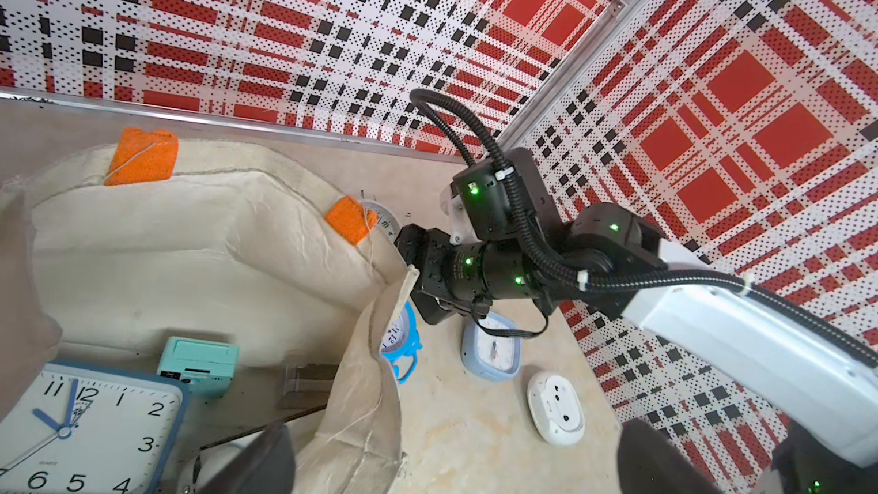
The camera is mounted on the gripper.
Prompt: does the gripper need to shift left to line up with the blue-framed square alarm clock at (69, 446)
Response: yep

Prompt: Relative to the gripper, how far over to the left or right is the small teal clock at (198, 364) (millimeters)? Digits only. Count right as positive.
Response: -234

Prompt: I need the distance from the fingertips to the cream canvas bag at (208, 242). Answer in millimeters. Digits only.
Response: 344

Prompt: Need depth of the blue-framed square alarm clock at (69, 446) from the camera. Answer in millimeters. Digits only.
Response: 302

Prompt: How far should I advance the hand so its fingertips are level with the small teal clock at (198, 364) (millimeters)? Digits only.
Response: 200

